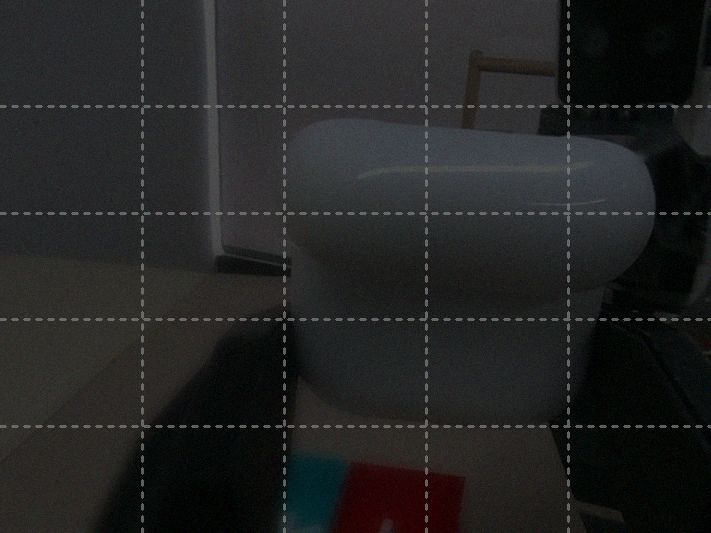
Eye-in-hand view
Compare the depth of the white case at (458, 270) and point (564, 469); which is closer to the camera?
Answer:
Should be the white case at (458, 270).
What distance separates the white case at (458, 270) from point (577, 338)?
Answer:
Roughly 2.5 centimeters in a straight line.
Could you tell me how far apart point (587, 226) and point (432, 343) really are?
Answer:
Close to 3.1 centimeters.
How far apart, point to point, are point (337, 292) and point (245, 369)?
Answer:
2.0 centimeters or so.
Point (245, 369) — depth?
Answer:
Roughly 7.5 centimeters from the viewpoint.
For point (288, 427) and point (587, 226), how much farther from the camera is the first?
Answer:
Looks like 2.0 centimeters.
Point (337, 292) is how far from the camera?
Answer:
It's about 8.8 centimeters away.
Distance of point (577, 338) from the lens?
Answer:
Point (577, 338) sits about 8.6 centimeters away.
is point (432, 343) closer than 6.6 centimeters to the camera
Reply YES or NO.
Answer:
NO
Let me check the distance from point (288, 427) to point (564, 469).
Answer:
Somewhere around 34.1 centimeters.
